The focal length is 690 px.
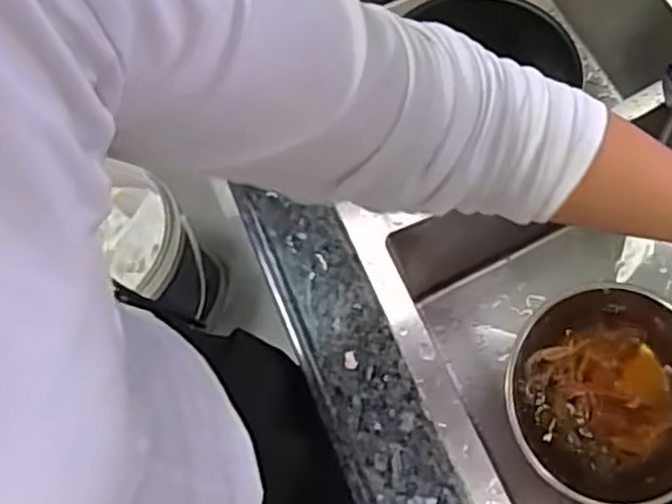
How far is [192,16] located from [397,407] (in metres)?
0.388

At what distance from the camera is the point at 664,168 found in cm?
37.0

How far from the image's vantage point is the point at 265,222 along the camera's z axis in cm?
61.9

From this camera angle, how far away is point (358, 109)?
0.270 meters

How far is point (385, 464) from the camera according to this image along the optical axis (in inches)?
21.11

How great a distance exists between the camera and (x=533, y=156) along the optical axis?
35.3 cm

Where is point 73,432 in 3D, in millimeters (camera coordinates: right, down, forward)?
(-69, 49, 229)

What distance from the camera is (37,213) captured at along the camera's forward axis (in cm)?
21.1

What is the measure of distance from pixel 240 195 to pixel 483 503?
0.318m

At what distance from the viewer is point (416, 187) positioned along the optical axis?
0.337 m

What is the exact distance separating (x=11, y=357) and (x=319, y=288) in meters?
0.391

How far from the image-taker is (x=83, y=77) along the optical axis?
0.211 metres

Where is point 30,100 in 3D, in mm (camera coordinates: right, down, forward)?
(-76, -41, 201)

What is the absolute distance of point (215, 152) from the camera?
27.1 cm

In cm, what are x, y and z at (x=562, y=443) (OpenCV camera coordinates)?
(22.1, 18.4, 66.0)

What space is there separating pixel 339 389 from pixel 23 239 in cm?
37.8
